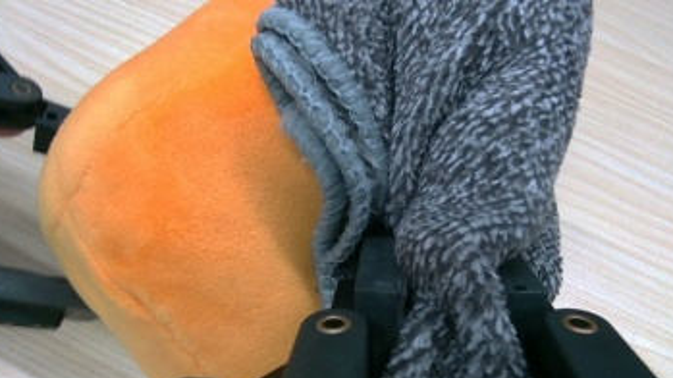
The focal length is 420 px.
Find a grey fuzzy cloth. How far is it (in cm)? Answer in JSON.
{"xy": [425, 87], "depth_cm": 8.5}
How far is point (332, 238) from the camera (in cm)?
9.6
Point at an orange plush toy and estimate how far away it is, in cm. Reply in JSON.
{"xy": [180, 193], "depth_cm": 11.3}
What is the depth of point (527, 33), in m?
0.09
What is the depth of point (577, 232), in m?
0.22
